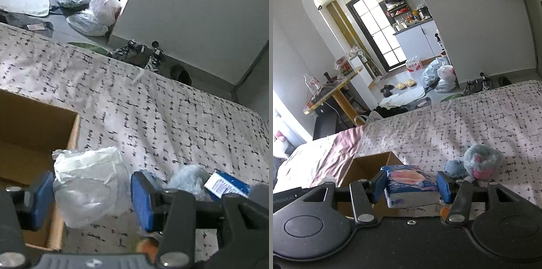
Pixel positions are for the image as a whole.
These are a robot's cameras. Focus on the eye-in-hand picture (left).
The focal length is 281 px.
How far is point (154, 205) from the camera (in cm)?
9.9
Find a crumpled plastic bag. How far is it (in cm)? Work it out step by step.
Location: (89, 187)
Edge pixels: (89, 150), (95, 222)
Span in the image = sqrt((95 - 89)^2 + (222 - 150)^2) = 72 px
Actual span: about 3.7 cm
Depth = focal length * actual span / span in the image = 281 * 3.7 / 72 = 14.4 cm
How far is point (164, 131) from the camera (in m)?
0.54
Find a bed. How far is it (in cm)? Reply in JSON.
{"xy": [172, 101], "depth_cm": 62.3}
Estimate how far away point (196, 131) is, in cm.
57.7
